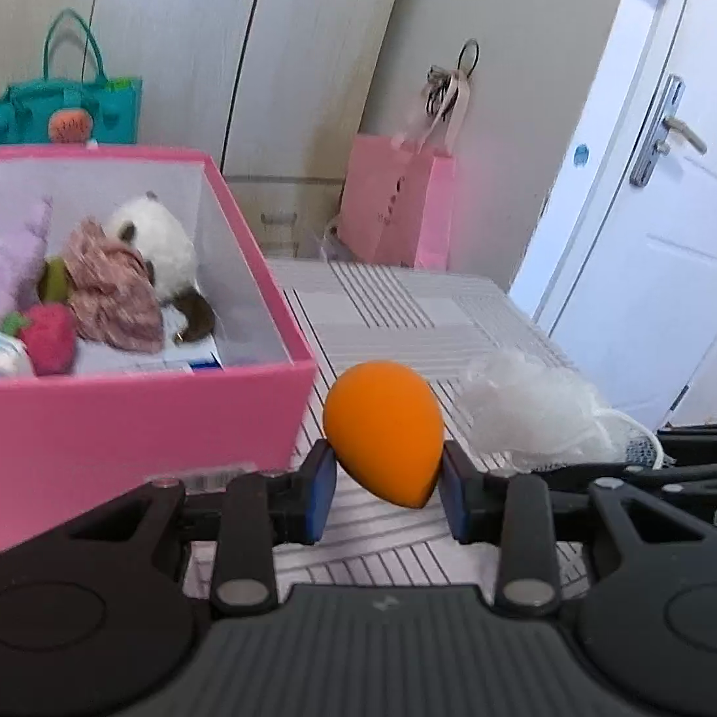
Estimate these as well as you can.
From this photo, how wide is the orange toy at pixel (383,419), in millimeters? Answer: Close to 37mm.
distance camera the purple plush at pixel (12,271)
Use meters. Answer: 0.256m or so.
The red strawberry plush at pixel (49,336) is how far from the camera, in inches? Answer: The depth is 9.5in.
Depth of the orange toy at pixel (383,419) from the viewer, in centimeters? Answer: It's about 14.2cm away.
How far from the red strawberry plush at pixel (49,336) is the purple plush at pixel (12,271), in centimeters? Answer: Around 6.8cm.
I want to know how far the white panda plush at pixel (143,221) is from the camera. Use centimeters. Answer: I'd say 32.7cm.
